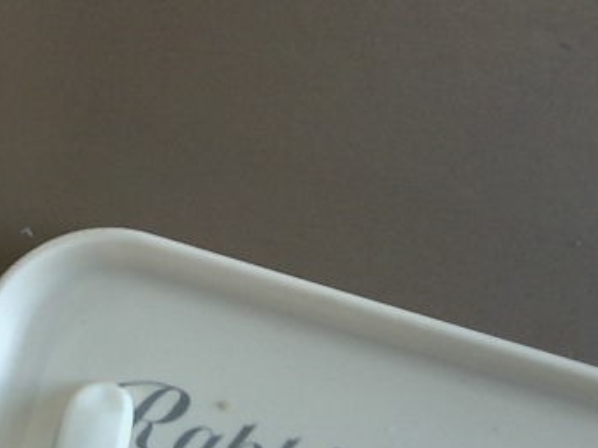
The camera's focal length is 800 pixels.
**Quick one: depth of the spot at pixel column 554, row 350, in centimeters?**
21.0 centimeters or so.

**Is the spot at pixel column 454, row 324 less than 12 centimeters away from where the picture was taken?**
No

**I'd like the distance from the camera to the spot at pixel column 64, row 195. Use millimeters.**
About 205 millimeters from the camera.

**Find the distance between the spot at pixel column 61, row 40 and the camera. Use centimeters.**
It's roughly 20.7 centimeters from the lens.

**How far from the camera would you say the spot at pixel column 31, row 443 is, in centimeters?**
Close to 19.8 centimeters.

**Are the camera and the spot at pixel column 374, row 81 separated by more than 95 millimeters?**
Yes

